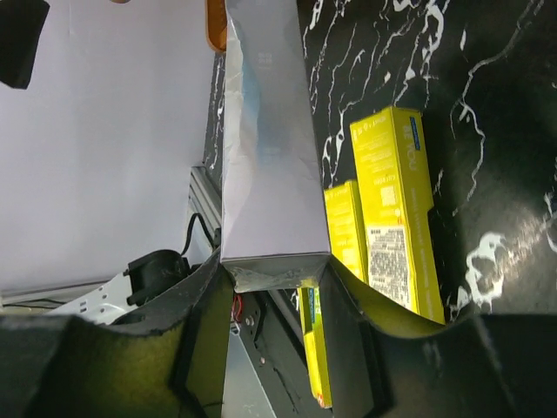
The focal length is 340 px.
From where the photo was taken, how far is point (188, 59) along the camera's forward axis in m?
0.619

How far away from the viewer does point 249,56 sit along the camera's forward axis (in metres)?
0.152

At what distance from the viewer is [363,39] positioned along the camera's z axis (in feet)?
0.885

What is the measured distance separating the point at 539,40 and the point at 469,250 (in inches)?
4.50

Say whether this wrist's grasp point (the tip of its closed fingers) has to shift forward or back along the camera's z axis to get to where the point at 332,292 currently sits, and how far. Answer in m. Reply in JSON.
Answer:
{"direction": "back", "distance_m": 0.049}

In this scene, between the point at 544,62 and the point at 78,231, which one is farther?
the point at 78,231

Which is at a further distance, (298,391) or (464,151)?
(298,391)

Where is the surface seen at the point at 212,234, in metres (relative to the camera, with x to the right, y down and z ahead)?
(-0.128, 0.041, 0.633)

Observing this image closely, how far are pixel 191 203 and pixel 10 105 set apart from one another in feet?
1.165

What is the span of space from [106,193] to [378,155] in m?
0.630

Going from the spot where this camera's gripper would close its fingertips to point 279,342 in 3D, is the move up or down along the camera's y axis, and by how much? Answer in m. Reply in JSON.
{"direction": "down", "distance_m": 0.141}

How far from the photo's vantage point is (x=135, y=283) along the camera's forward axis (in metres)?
0.449

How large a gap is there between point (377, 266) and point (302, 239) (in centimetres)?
13.0

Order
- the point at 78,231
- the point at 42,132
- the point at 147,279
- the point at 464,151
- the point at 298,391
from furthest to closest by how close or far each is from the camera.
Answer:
the point at 78,231 → the point at 42,132 → the point at 147,279 → the point at 298,391 → the point at 464,151

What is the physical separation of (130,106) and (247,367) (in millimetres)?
652

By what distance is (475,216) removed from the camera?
0.652 feet

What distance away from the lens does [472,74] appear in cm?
19.5

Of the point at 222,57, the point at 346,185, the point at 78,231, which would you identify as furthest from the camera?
the point at 78,231

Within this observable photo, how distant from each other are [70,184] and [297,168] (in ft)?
2.183

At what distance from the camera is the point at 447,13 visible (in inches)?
8.11

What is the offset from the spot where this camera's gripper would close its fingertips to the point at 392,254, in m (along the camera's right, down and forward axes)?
(0.073, 0.008, 0.070)

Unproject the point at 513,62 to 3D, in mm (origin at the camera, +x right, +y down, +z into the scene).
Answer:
(121, -78, 176)

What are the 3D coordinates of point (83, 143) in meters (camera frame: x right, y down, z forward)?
(-0.364, -0.127, 0.621)

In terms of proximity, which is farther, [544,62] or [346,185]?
[346,185]

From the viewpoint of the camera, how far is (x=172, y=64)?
61.3 cm

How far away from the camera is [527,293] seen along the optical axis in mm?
176

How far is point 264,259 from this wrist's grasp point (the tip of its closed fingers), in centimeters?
3.4
